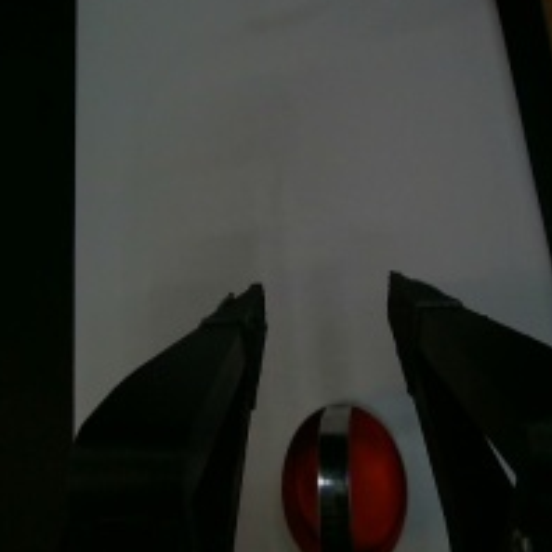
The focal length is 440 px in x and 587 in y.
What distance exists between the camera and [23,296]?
27.6cm

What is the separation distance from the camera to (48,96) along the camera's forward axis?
29.9 cm

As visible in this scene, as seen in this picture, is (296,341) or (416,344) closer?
(416,344)

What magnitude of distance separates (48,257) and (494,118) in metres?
0.269

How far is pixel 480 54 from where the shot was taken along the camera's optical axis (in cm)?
23.2

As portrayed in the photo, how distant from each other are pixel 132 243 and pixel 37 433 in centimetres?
9.6

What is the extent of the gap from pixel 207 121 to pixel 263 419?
13.6cm

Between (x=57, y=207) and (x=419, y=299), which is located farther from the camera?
(x=57, y=207)

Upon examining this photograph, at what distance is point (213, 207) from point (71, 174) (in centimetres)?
10.1

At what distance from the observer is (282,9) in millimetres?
265

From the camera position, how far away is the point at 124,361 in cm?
25.2

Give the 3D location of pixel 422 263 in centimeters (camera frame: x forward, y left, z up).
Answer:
(22.1, -7.6, 0.5)

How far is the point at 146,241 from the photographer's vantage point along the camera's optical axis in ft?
0.859

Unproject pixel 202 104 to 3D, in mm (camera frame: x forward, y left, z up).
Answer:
(268, 45, 79)

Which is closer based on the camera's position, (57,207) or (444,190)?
(444,190)

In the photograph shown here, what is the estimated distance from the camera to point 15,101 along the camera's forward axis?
30.5 centimetres

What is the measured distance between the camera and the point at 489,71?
0.753ft
